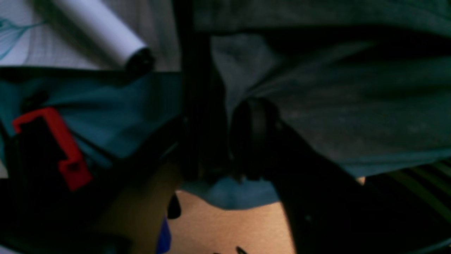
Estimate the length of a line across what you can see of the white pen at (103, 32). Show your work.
True span ≈ 1.7 cm
Edge pixels: (94, 42), (118, 17)
Span in pixels = sqrt((118 - 94)^2 + (42 - 17)^2) = 35 px
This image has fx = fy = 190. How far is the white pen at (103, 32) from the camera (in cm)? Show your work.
Depth = focal length * true span / span in pixels = 190 * 1.7 / 35 = 9.2 cm
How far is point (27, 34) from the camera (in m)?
0.101
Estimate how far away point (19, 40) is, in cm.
10.1
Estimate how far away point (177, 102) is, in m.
0.108
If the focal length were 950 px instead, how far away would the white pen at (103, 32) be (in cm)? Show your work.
Depth = focal length * true span / span in pixels = 950 * 1.7 / 35 = 46.1 cm
